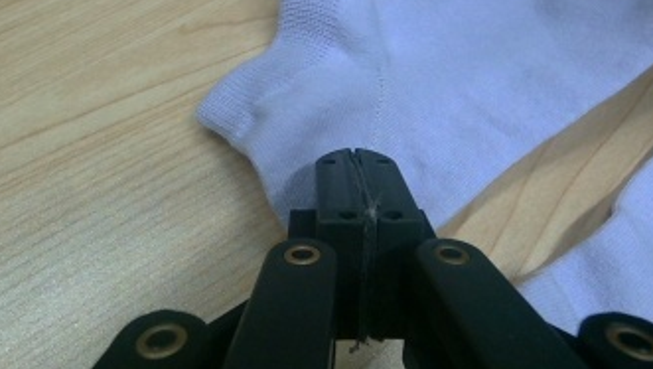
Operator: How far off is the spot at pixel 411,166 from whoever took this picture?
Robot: Close to 10.6 centimetres.
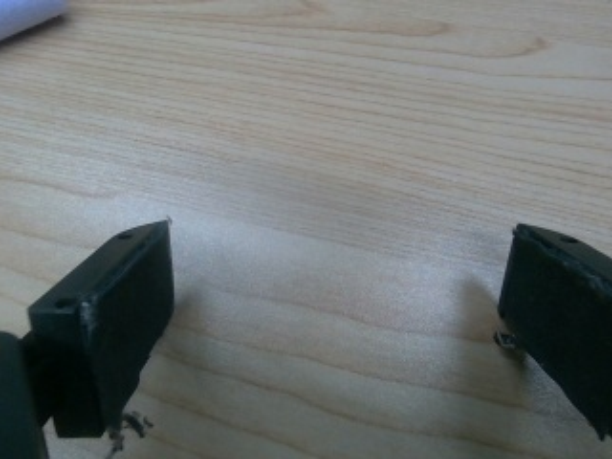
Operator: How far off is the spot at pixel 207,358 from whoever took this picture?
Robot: Close to 9.5 centimetres.
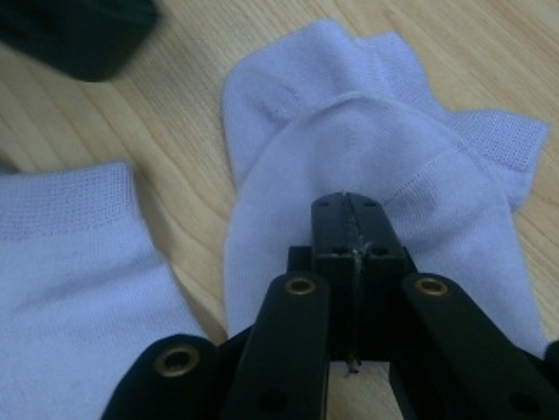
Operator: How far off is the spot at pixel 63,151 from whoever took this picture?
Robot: Close to 11.9 centimetres.
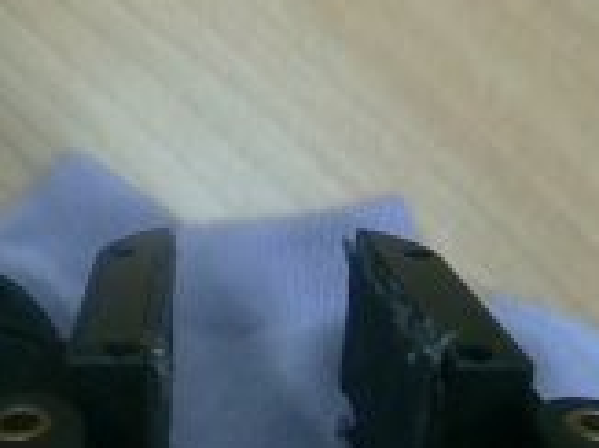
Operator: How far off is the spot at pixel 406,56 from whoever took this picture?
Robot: Close to 15.6 centimetres.
